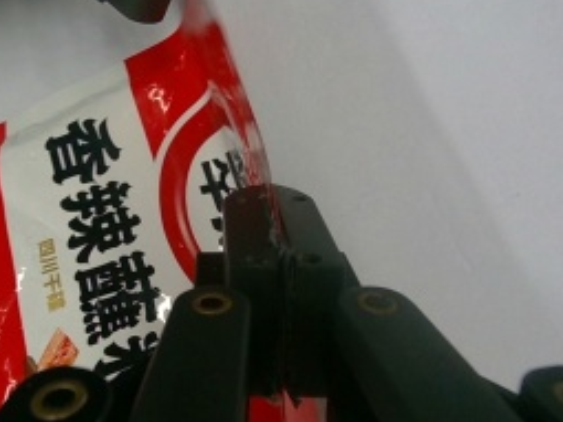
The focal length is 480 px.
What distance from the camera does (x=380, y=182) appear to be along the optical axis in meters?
0.160

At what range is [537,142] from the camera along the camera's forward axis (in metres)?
0.155

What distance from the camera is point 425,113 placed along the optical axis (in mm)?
164

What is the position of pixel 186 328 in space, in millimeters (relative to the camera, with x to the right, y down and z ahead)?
(-13, 16, 66)

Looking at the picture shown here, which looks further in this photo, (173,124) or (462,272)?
(173,124)

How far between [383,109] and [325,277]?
0.334 feet

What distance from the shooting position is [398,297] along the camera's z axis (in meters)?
0.077

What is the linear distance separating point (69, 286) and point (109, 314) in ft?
0.060

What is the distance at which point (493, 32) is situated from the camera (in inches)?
6.60

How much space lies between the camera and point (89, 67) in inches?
7.77

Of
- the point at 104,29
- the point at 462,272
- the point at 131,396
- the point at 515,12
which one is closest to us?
the point at 131,396

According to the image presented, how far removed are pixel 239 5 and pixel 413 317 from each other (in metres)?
0.159

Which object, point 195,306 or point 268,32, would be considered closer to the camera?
point 195,306

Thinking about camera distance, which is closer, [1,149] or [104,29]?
[1,149]

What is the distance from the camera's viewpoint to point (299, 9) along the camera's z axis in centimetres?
18.5

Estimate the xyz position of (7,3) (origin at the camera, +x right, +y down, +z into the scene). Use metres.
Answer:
(-0.134, -0.102, 0.218)

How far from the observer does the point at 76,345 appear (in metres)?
0.150

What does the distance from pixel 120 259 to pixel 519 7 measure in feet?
0.523

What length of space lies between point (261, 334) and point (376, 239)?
0.081 meters

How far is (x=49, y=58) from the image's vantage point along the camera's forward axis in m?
0.203

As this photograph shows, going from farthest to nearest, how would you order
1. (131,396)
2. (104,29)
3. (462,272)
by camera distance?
(104,29) > (462,272) > (131,396)

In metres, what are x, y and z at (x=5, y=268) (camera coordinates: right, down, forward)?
(-0.098, 0.021, 0.160)
